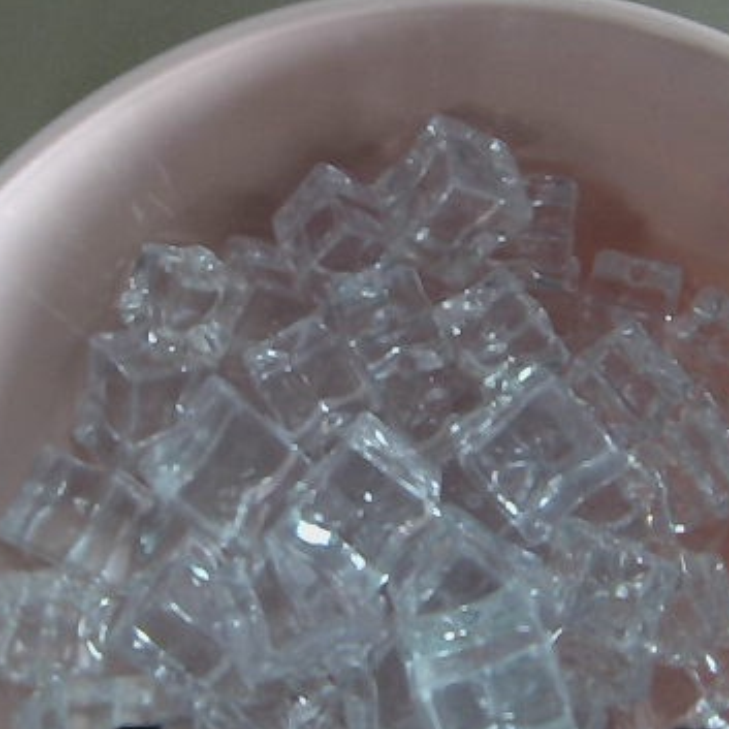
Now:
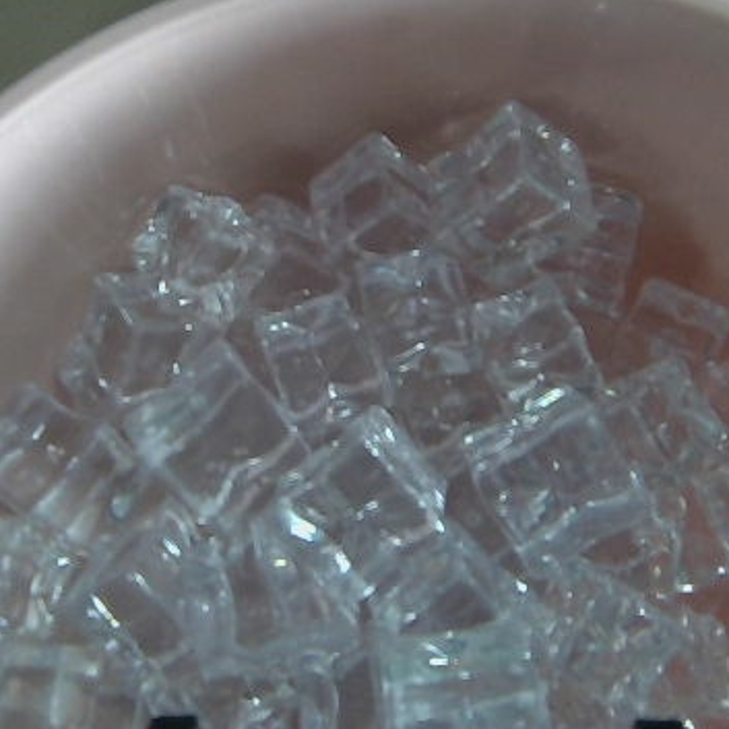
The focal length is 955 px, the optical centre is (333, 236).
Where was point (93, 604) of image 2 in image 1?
[138, 636]
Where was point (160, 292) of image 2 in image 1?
[150, 342]
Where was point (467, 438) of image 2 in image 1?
[453, 427]
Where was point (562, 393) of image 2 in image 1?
[531, 371]
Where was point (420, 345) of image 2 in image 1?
[395, 349]
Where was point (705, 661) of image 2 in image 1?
[707, 596]
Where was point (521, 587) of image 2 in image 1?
[529, 556]
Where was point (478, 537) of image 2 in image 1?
[480, 517]
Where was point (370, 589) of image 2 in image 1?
[385, 579]
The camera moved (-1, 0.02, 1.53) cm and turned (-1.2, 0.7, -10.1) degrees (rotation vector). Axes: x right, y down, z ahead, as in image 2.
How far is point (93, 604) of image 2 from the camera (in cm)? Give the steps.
Match in image 1: (138, 636)
Lens distortion: small
With the camera's turn undone = (138, 636) rotated by (1.2, -0.7, 10.1) degrees = (62, 573)
Shift in x = 62 − 93 = -31 px
Pixels from centre = 62 − 333 = -271 px
Depth = (focal length × move right − pixels from centre × move ahead) / shift = (955 × (-1) − (-271) × 1.53) / (-31) = (-955 − (-414.63)) / (-31) = -540.37 / (-31) = 17.4 cm
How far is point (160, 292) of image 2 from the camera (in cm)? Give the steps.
Match in image 1: (150, 342)
Lens distortion: small
With the camera's turn undone = (150, 342) rotated by (1.2, -0.7, 10.1) degrees = (124, 287)
Shift in x = 124 − 160 = -36 px
Pixels from centre = 124 − 333 = -209 px
Depth = (focal length × move right − pixels from centre × move ahead) / shift = (955 × (-1) − (-209) × 1.53) / (-36) = (-955 − (-319.77)) / (-36) = -635.23 / (-36) = 17.6 cm
